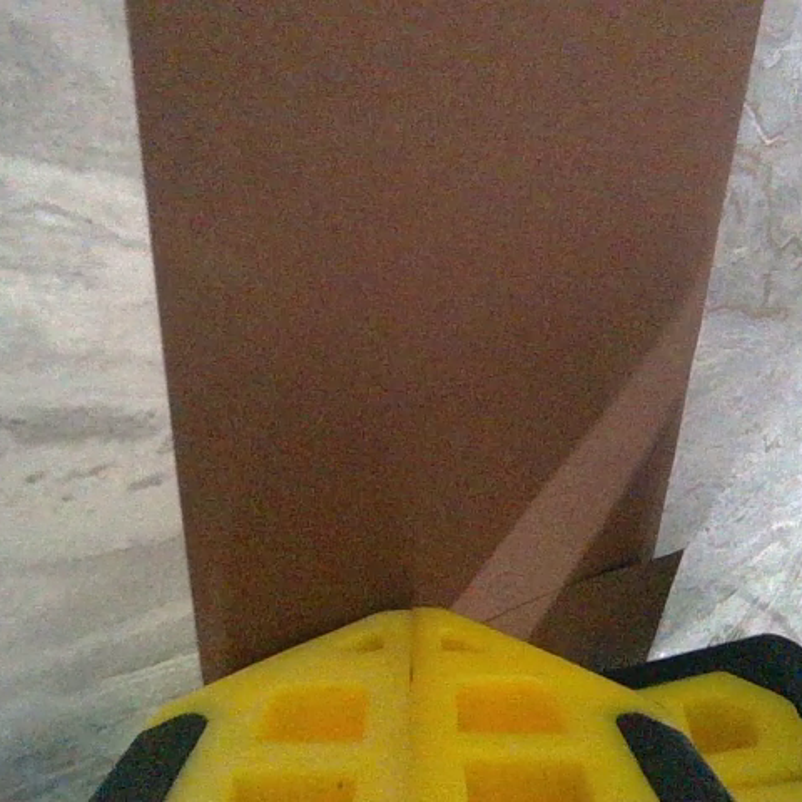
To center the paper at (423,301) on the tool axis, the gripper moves 0.1 in to the right and 1.9 in up.
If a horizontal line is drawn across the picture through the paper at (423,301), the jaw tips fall below it.
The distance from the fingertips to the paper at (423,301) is 1.9 in.
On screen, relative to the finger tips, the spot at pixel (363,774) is lower.
